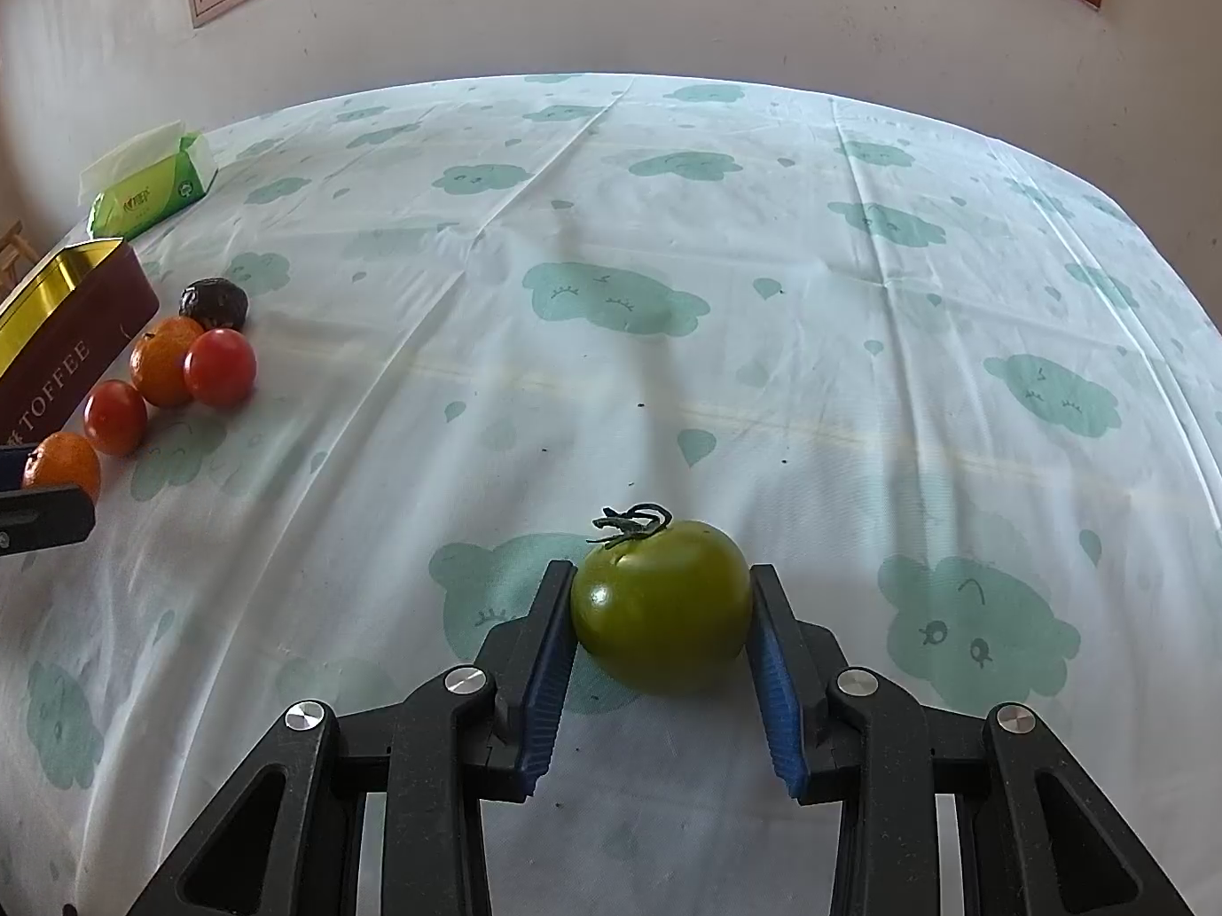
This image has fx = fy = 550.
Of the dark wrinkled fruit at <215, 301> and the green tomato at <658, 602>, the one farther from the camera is the dark wrinkled fruit.
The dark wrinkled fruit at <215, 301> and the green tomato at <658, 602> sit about nine inches from each other.
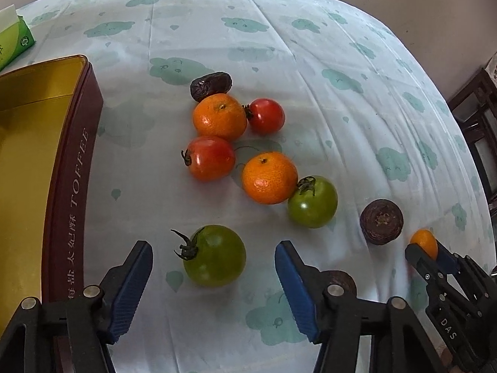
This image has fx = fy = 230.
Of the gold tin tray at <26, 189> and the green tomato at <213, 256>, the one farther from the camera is the gold tin tray.
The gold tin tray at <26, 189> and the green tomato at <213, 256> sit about six inches from each other.
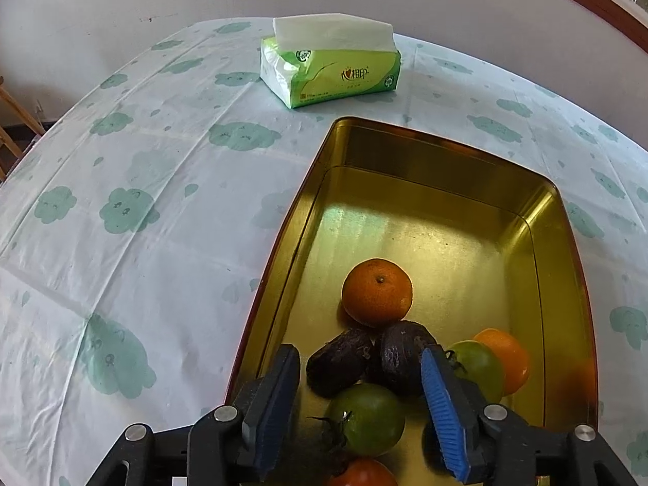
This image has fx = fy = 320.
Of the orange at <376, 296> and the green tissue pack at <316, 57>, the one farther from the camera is the green tissue pack.
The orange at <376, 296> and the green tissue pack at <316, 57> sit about nine inches from each other.
